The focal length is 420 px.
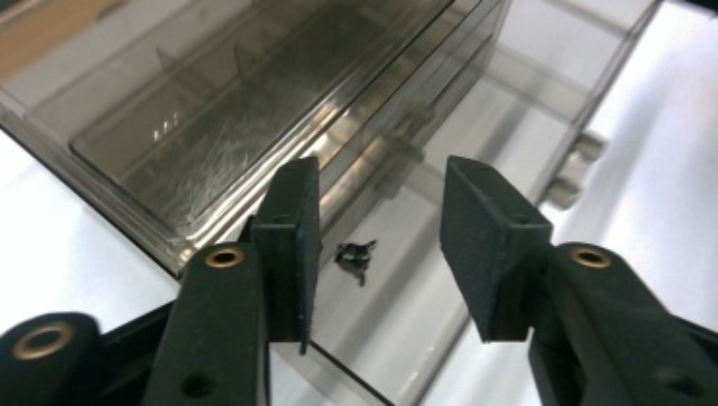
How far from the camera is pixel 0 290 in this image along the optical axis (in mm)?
210

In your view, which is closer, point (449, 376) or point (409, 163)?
point (449, 376)

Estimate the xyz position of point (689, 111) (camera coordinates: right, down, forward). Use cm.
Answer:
(22.1, -6.1, 28.3)

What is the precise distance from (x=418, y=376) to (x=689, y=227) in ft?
0.59

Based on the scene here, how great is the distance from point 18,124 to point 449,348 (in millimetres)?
195

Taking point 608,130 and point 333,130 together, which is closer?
point 333,130

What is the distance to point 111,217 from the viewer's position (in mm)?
117

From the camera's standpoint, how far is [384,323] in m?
0.21

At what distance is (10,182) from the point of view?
0.24m

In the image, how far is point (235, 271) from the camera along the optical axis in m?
0.07

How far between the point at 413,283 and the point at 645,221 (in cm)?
14.1

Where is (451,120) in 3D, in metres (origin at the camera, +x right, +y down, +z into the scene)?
(0.060, -0.054, 0.276)

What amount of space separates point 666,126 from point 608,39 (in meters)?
0.09

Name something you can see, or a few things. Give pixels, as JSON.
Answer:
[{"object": "box", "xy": [233, 105]}]

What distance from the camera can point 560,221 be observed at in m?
0.24

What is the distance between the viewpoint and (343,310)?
8.30 inches

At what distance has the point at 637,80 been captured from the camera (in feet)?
0.97
